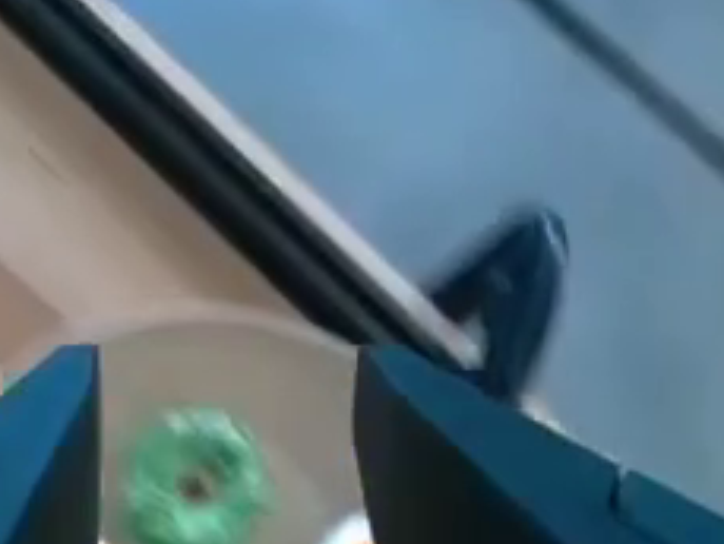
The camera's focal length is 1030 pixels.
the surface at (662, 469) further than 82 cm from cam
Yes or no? Yes
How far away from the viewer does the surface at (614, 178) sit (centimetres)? 176.5 cm
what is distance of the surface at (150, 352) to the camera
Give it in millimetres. 338 mm
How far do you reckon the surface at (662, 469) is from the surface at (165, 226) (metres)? 1.333 m
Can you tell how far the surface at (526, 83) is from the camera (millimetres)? 1764 mm
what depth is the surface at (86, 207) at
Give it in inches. 13.7 in
